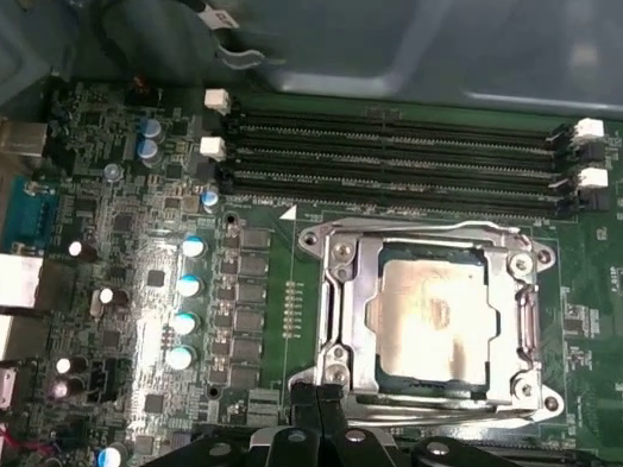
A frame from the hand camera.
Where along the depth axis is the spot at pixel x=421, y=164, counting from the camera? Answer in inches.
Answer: 8 inches.
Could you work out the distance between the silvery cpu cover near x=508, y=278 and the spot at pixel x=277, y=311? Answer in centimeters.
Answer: 9 centimeters.
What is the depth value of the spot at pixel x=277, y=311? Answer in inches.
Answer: 7 inches.
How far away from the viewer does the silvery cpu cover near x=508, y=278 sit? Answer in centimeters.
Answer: 18 centimeters.
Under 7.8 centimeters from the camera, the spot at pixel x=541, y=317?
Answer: No.
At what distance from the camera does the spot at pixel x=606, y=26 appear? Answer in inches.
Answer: 6 inches.
